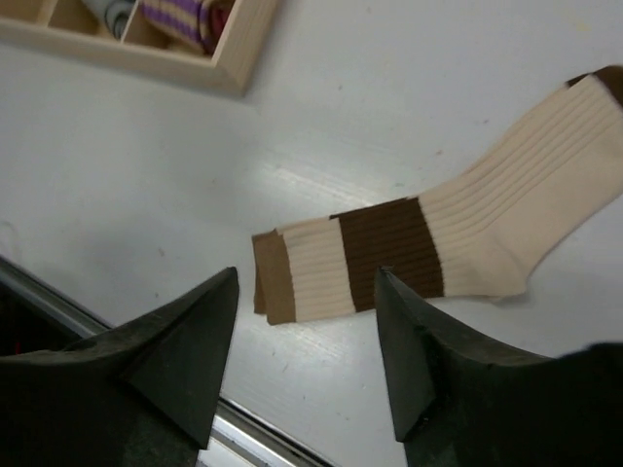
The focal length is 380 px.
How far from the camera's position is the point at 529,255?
0.266 meters

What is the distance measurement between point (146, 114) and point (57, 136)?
125mm

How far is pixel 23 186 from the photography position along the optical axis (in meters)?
0.437

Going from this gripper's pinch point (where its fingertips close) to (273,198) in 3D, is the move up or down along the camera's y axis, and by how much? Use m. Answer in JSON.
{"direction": "up", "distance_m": 0.047}

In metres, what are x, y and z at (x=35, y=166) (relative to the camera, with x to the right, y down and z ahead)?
(-0.328, -0.075, 0.436)

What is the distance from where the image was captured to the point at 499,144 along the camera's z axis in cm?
28.4

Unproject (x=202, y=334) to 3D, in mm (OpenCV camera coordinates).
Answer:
(-32, 28, 104)

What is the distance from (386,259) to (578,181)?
5.66 inches

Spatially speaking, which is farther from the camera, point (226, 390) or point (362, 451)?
point (226, 390)

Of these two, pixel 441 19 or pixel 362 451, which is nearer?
pixel 362 451

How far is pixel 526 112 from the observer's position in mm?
284

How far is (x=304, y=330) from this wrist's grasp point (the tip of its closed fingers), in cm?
17.1

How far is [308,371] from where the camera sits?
0.991 ft

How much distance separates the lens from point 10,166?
1.475 feet

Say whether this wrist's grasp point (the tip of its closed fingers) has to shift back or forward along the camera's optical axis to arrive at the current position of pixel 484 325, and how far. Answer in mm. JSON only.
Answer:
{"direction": "forward", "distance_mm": 120}

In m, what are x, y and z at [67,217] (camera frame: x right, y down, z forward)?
(-0.271, -0.015, 0.408)

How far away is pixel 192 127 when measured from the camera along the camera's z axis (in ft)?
1.232

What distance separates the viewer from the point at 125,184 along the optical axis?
0.390 m

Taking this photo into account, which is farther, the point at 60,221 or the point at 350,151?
the point at 60,221

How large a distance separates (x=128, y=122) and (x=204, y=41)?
0.135 metres

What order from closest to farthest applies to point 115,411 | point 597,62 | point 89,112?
point 115,411 < point 597,62 < point 89,112

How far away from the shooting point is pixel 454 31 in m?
0.311

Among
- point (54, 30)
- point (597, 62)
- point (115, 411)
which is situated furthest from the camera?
point (54, 30)

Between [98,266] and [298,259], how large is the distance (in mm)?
216

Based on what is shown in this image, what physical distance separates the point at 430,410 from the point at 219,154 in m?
0.328

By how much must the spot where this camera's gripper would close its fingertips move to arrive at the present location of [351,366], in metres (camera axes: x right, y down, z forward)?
(0.030, 0.085, 0.143)

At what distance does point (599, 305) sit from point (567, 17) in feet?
0.703
